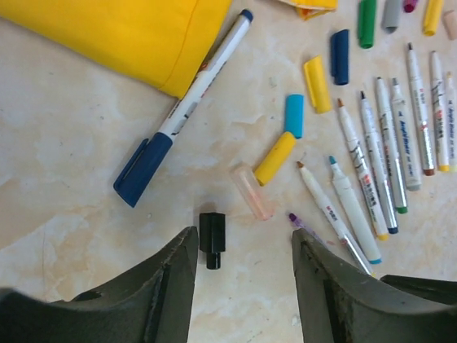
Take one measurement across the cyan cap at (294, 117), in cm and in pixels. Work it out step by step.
Actual span ≈ 3.0 cm
Edges: (294, 94), (294, 136)
Span in the image = 136 - 94 = 42 px
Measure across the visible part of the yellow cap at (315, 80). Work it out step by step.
Actual span ≈ 3.9 cm
Edges: (311, 59), (323, 113)
Span in the image = √((323 - 311)² + (113 - 59)²) = 55 px
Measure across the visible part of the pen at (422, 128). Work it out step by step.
Actual span ≈ 13.5 cm
Edges: (410, 43), (429, 175)
Span in the image = √((429 - 410)² + (175 - 43)²) = 133 px
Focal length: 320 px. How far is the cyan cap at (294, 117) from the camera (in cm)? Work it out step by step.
Distance = focal length × actual span / span in the image = 320 × 3.0 / 42 = 22.9 cm
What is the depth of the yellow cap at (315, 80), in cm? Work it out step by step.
Distance = focal length × actual span / span in the image = 320 × 3.9 / 55 = 22.7 cm
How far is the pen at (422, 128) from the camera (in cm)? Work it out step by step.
Distance = focal length × actual span / span in the image = 320 × 13.5 / 133 = 32.5 cm
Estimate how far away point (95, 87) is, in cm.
16.1
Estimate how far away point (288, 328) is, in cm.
24.0
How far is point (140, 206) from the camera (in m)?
0.18
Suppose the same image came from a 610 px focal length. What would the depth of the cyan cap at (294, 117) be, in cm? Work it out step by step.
Distance = focal length × actual span / span in the image = 610 × 3.0 / 42 = 43.6 cm
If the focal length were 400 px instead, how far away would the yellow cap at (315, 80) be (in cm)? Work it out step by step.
Distance = focal length × actual span / span in the image = 400 × 3.9 / 55 = 28.4 cm
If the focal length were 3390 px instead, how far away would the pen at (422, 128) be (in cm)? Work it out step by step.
Distance = focal length × actual span / span in the image = 3390 × 13.5 / 133 = 344.1 cm
